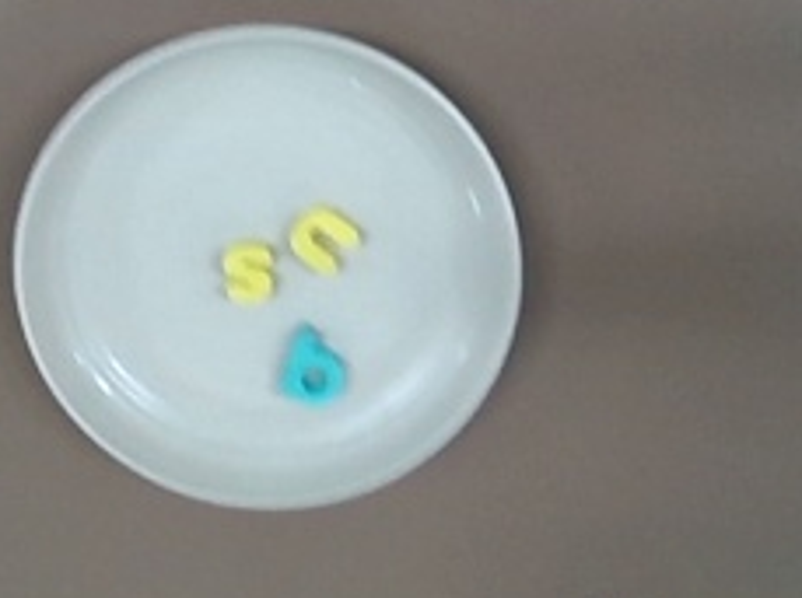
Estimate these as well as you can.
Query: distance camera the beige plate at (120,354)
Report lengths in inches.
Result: I'd say 22.0 inches.
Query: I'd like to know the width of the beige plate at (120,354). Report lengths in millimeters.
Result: Looks like 200 millimeters.
